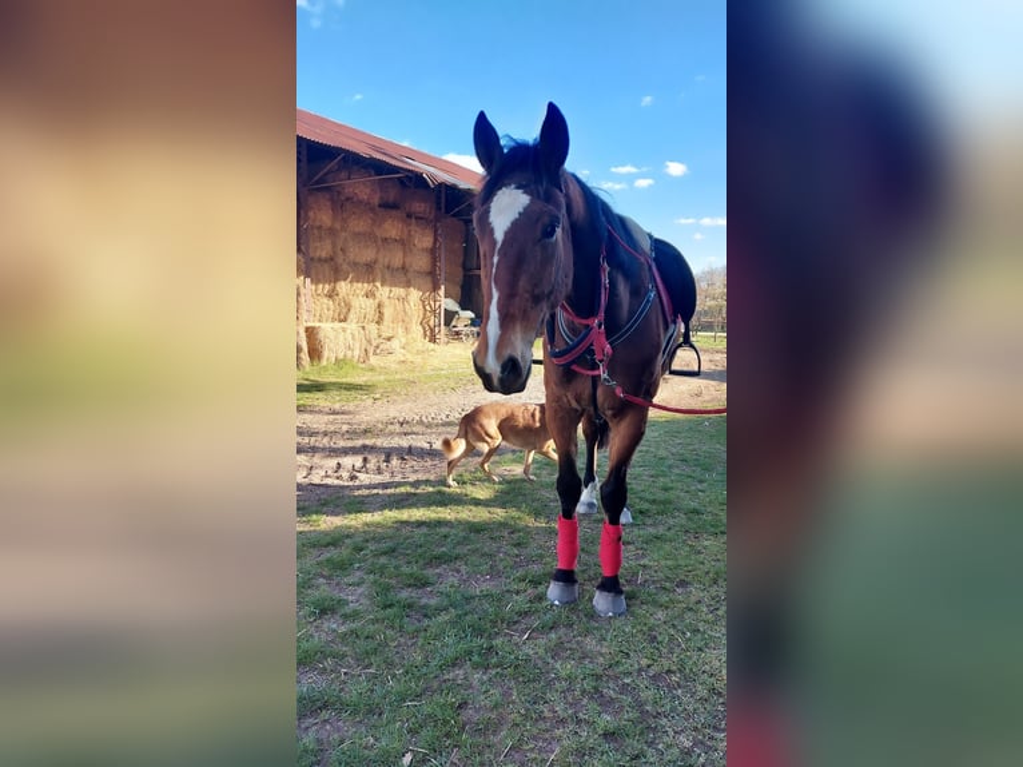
The camera sees the bay horse at pixel <577, 320> at a depth of 218 cm.
